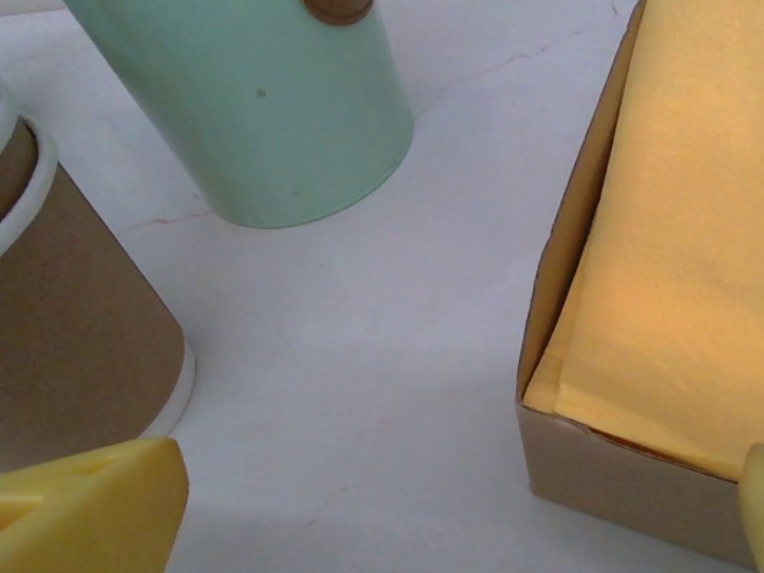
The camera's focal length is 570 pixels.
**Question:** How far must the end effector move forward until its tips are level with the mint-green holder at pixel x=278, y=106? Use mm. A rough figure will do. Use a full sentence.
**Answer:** Only counting the approach direction, the mint-green holder is forward of the fingertip plane by 132 mm.

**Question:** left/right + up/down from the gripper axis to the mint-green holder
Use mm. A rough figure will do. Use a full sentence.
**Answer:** Pointing the fingers straight at the mint-green holder calls for a shift of 65 mm to the left and 34 mm up.

